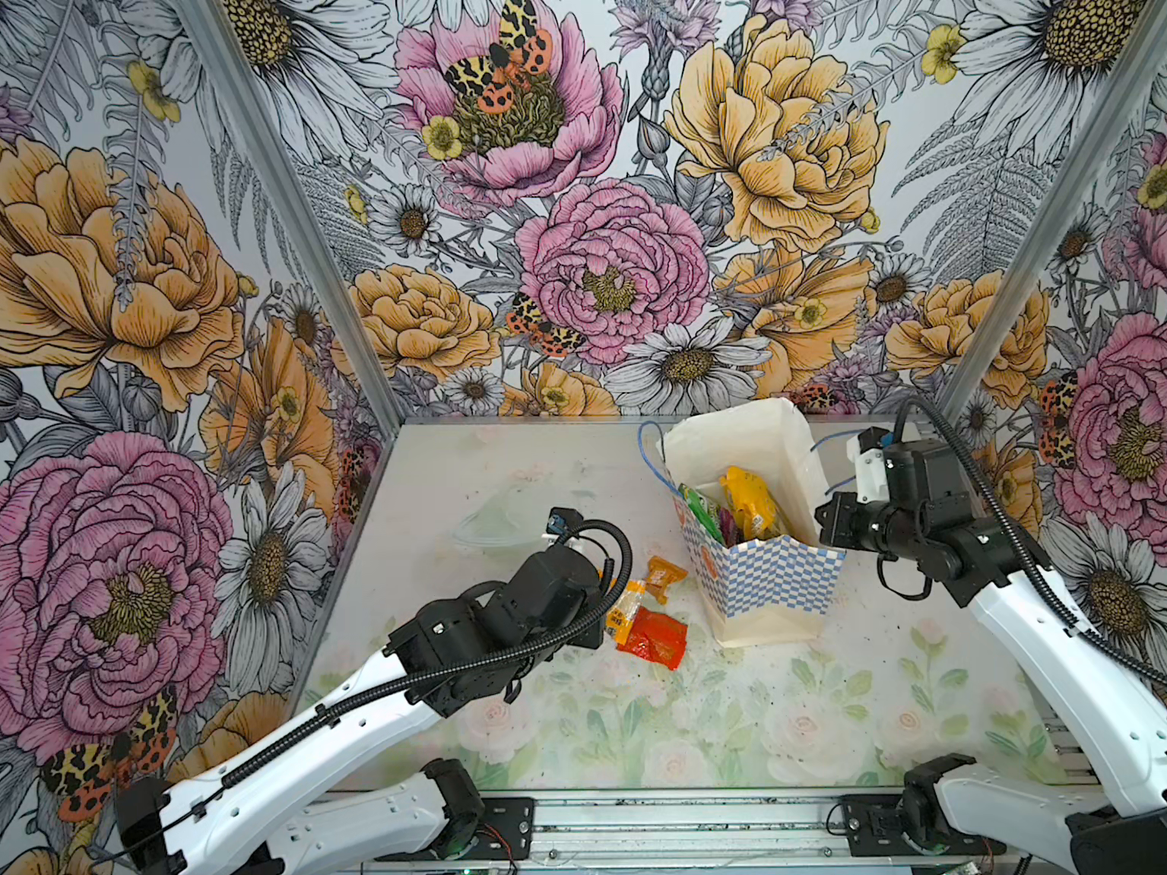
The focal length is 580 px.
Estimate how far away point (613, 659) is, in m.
0.901
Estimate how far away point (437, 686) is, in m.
0.441
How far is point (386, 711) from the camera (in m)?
0.434
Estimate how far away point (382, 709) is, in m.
0.434
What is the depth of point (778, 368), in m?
1.173
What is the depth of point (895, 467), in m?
0.587
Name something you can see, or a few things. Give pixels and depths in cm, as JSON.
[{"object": "small orange candy packet", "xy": [662, 573], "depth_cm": 97.5}]
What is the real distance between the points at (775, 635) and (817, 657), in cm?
7.3
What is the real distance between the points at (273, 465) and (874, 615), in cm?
97.2
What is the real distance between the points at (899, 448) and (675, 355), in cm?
62.2
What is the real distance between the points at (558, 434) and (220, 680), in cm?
69.1
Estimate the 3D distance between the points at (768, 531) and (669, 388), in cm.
45.3
